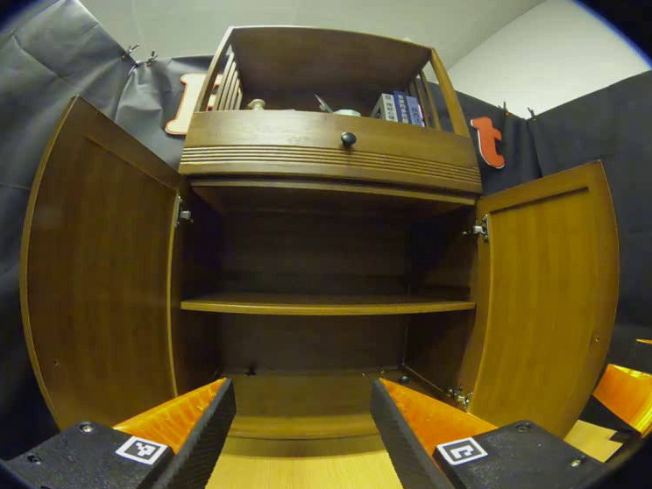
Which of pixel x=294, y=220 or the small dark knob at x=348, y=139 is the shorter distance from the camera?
The closer one is the small dark knob at x=348, y=139.
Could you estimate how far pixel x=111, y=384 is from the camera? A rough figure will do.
About 20 cm from the camera.
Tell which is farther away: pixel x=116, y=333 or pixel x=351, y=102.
Looks like pixel x=351, y=102.
